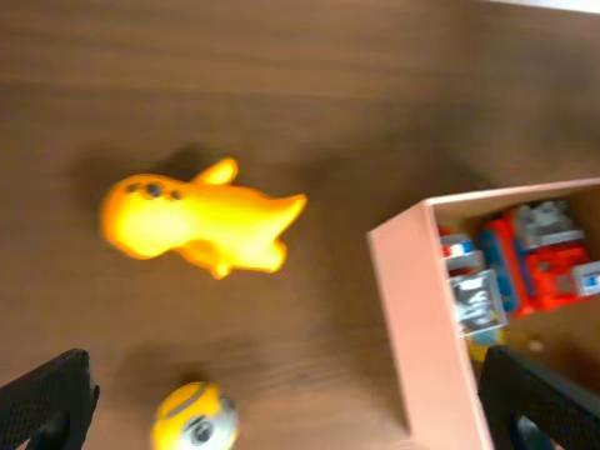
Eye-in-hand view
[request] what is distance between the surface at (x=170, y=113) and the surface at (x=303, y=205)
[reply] about 150 mm
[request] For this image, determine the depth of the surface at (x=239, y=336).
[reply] about 339 mm
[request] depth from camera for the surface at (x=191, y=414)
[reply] about 268 mm
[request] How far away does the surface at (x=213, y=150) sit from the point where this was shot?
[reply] about 375 mm
